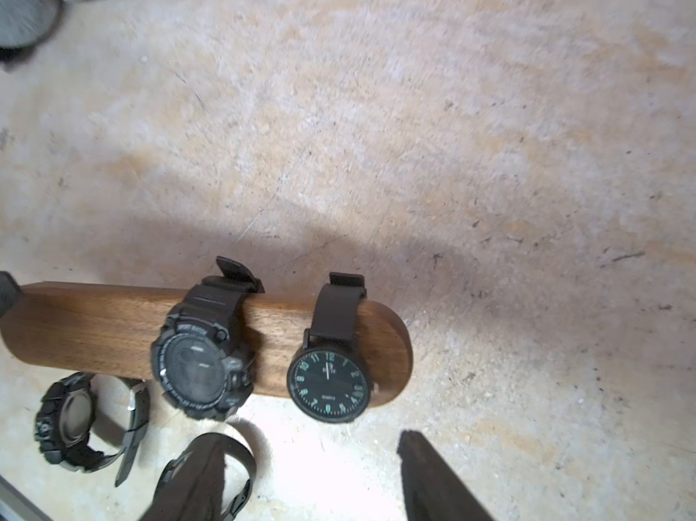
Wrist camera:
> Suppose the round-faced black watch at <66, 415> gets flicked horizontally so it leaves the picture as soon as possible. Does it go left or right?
left
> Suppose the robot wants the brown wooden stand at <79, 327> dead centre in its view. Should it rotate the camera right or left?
left
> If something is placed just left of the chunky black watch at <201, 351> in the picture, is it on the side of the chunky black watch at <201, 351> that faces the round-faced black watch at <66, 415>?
yes
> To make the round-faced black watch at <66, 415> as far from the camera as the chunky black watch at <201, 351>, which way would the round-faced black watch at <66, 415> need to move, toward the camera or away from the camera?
toward the camera
